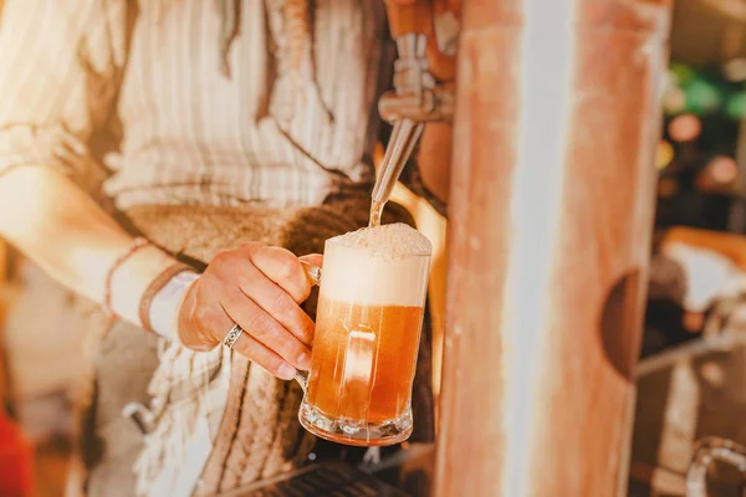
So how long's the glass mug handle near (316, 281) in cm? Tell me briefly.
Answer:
Around 9.0 centimetres long.
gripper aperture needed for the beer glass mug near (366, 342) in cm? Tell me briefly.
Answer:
About 6.6 centimetres.
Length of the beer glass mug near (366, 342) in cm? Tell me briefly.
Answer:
About 14.3 centimetres, I think.
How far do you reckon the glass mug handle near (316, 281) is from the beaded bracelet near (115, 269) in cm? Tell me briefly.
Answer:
Roughly 16.2 centimetres in a straight line.
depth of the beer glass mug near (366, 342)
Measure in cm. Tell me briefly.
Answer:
Its depth is about 52.1 centimetres.
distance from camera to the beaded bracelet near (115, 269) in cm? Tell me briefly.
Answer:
The camera is 62.3 centimetres from the beaded bracelet near (115, 269).
